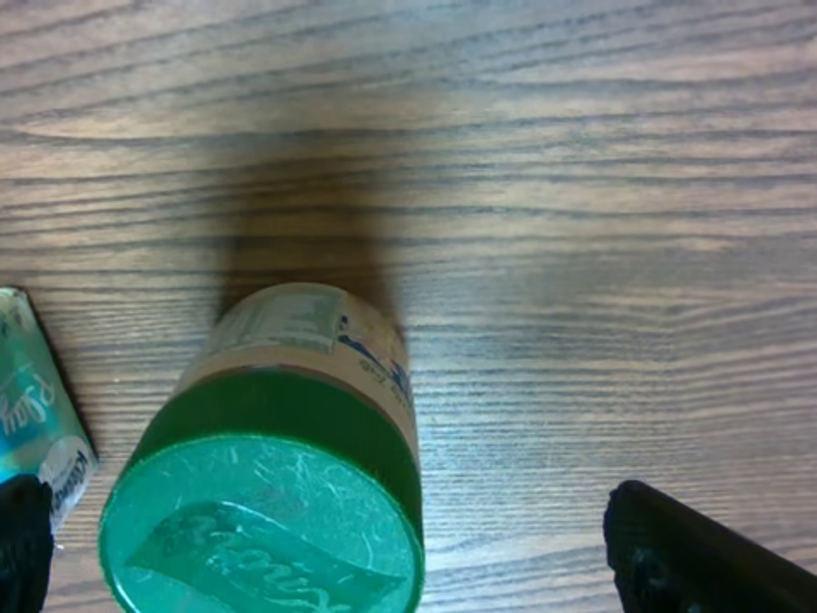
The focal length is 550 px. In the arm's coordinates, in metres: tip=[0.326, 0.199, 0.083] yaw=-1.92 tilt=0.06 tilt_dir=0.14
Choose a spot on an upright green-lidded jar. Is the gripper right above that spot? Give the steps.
Upright green-lidded jar: pixel (271, 509)
Going straight down, the gripper lands at: (341, 494)
Gap right in the image ≈ -0.012 m
Gap up in the image ≈ -0.004 m
Image right, in the arm's axes = (cos(yaw), sin(yaw)) = (cos(-1.92), sin(-1.92)) = (-0.342, -0.940)
Image up, in the arm's axes = (-sin(yaw), cos(yaw)) = (0.940, -0.342)
Move = gap right × image right + gap up × image up = -0.012 × (-0.342, -0.940) + (-0.004) × (0.940, -0.342) = (0.000, 0.013) m
Goal = tip + move = (0.326, 0.199) + (0.000, 0.013) = (0.326, 0.212) m
Length of the move = √(0.000² + 0.013²) = 0.013 m
Lined up (within 0.02 m)? 0.013 < 0.02, so yes
